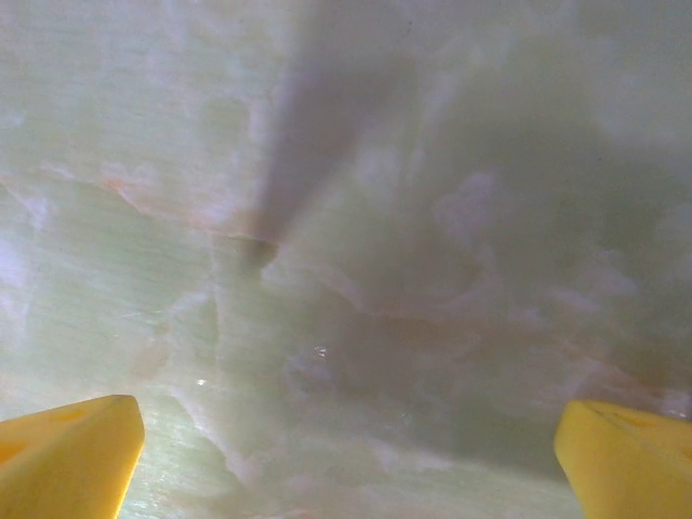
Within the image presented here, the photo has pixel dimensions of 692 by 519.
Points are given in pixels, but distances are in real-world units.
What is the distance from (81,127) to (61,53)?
0.053 feet

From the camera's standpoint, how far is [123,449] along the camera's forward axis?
0.288 ft

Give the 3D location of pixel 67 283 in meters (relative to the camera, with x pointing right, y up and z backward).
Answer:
(-0.071, -0.006, -0.107)

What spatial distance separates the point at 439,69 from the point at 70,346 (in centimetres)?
11.3

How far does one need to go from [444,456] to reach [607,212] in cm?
6.4

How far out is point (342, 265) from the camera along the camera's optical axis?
9.4cm

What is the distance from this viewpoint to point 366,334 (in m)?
0.096

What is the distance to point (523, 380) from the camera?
0.301 ft

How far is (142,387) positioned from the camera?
0.110m

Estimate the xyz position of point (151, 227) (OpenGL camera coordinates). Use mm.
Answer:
(-46, 7, -100)

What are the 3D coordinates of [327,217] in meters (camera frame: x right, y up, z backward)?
(-0.004, 0.009, -0.092)

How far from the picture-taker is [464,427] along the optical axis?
0.316 feet

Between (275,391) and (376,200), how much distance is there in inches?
2.06

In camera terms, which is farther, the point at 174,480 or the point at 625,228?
the point at 174,480

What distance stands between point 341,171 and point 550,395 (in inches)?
2.60

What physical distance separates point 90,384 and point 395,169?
0.321 ft

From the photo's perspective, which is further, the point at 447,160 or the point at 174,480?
the point at 174,480

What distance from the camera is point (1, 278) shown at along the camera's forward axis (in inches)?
4.36

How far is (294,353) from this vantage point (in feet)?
0.328

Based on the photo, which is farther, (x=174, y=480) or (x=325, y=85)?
(x=174, y=480)

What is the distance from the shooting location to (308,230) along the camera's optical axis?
93 mm
